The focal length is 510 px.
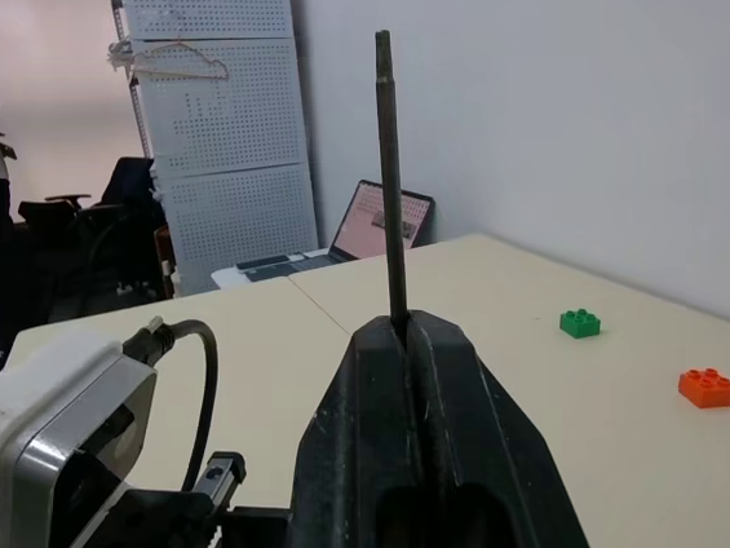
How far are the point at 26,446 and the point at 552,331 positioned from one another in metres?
0.55

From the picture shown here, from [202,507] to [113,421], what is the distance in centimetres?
5.1

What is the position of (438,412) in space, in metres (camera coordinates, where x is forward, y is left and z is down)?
(0.067, -0.010, 0.018)

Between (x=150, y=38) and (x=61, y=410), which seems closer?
(x=61, y=410)

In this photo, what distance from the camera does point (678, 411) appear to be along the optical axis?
0.43 meters

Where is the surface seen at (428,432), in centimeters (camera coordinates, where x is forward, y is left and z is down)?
(6.8, -0.9, 2.1)

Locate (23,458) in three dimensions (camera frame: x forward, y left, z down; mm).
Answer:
(101, 71, 38)

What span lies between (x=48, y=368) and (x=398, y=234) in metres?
0.09

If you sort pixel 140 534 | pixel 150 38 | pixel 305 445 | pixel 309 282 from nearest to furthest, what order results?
pixel 305 445
pixel 140 534
pixel 309 282
pixel 150 38

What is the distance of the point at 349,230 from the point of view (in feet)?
4.45

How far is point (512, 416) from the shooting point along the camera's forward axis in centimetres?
6.7

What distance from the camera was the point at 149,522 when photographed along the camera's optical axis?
0.474ft

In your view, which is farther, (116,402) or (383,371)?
(116,402)

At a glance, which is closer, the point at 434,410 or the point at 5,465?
the point at 434,410

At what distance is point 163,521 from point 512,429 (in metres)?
0.12

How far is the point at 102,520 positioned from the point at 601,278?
0.72m

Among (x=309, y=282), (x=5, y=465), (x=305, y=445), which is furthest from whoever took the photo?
(x=309, y=282)

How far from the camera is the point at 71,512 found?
0.12m

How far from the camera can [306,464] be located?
63 millimetres

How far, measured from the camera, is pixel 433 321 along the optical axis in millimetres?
87

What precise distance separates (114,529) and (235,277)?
114.0 cm

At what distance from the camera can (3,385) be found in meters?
0.11

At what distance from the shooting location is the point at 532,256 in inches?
32.33
